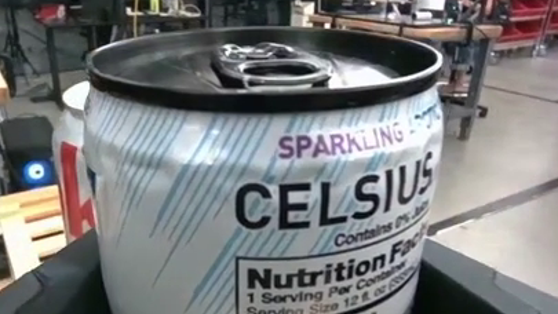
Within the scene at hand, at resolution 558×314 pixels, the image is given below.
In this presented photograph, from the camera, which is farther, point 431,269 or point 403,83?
point 431,269

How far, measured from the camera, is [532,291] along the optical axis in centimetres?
7.4

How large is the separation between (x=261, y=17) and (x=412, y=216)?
18.778ft

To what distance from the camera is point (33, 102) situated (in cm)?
367.7

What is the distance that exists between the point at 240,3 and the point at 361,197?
5634 millimetres

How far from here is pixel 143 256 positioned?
6.0cm

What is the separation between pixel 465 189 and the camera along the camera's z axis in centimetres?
279.5

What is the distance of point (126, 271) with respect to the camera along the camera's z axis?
0.06m

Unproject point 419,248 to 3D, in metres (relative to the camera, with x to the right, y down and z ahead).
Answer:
(0.022, 0.014, 0.074)

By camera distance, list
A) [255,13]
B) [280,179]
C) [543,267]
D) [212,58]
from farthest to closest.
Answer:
[255,13] > [543,267] > [212,58] > [280,179]

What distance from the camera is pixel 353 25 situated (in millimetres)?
3442

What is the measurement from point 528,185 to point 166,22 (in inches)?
131.38

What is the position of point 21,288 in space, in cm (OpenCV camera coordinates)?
(-4.0, 2.0, 6.4)

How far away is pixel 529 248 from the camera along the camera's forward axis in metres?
2.24

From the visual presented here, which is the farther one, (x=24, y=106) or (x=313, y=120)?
(x=24, y=106)

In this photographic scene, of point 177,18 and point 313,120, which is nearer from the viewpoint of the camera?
point 313,120

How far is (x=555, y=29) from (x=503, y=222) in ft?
17.00

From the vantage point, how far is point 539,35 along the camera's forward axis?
6.41 meters

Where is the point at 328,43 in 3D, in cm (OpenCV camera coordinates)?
(0.9, -2.2, 8.9)

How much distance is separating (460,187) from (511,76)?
3301 millimetres

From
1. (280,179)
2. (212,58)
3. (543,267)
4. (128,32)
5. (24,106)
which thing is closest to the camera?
(280,179)

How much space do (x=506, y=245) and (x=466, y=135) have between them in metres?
1.56

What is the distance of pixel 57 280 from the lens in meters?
0.07
